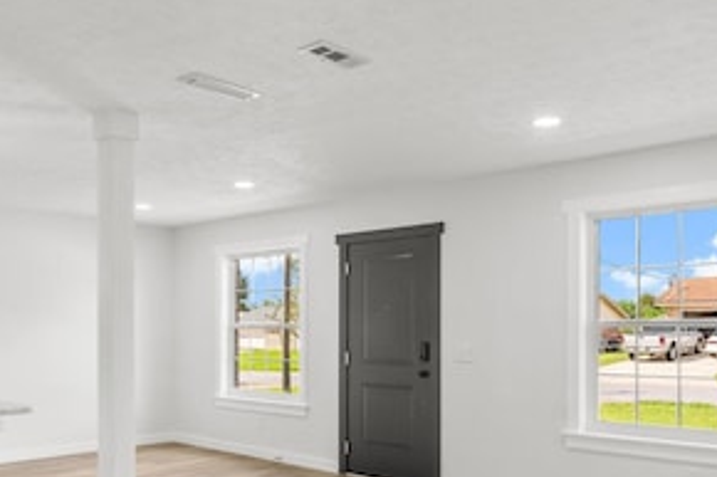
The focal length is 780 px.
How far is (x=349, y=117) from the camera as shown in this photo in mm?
4454

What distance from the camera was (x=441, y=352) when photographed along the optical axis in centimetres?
619

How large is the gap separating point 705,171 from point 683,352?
3.76 feet

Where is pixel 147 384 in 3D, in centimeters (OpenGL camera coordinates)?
(-237, -165, -857)

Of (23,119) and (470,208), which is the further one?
(470,208)

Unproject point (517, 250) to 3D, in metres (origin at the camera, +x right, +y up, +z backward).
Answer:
(1.17, -0.11, -5.78)

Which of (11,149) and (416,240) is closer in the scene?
(11,149)

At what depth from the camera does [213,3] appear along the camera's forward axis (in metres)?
2.98

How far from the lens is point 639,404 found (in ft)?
17.0

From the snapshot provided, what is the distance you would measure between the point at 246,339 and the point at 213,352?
39 cm

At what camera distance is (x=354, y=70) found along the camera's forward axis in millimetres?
3685

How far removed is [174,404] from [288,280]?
2.22 m

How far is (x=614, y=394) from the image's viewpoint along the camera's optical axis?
17.5ft

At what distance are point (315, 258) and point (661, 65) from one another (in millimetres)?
4226

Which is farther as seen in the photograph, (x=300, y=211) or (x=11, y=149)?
(x=300, y=211)

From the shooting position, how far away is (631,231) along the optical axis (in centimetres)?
534

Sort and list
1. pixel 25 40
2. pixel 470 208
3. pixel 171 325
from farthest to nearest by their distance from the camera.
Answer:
pixel 171 325 → pixel 470 208 → pixel 25 40

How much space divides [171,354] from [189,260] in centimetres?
111

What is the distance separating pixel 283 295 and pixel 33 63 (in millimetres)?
4549

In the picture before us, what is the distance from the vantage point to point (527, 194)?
5.78 metres

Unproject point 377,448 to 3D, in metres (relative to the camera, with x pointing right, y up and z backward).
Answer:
(0.16, -1.83, -6.59)

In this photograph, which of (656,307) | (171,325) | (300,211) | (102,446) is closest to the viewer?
(102,446)

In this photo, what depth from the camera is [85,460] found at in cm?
739
